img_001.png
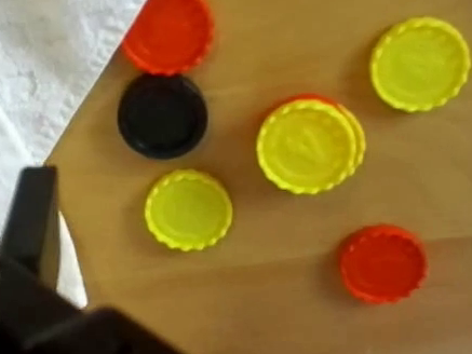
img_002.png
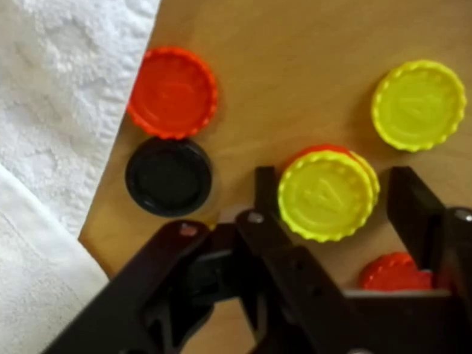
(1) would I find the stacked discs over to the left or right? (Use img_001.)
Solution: right
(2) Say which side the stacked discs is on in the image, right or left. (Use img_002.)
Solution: right
